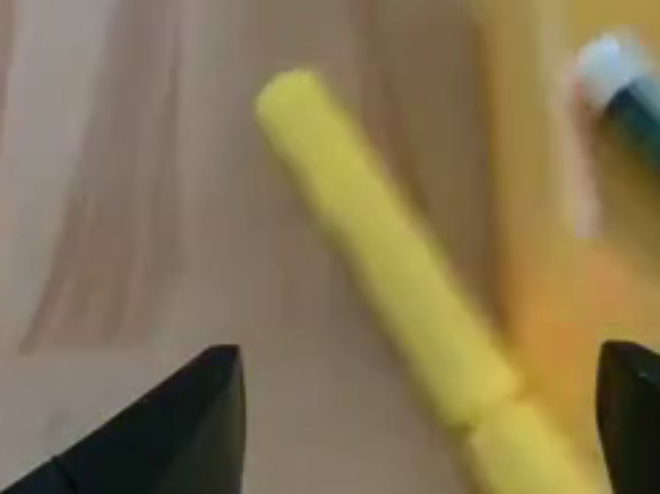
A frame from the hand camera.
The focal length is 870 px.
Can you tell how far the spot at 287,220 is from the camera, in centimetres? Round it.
Somewhere near 21 centimetres.
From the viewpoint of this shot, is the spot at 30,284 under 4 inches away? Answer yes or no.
No
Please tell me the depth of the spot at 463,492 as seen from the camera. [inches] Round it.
The spot at 463,492 sits about 7 inches away.
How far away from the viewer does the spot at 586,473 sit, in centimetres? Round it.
Depth: 16 centimetres.
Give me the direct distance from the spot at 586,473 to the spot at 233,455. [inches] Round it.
~4 inches
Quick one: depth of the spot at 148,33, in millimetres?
Roughly 247 millimetres.
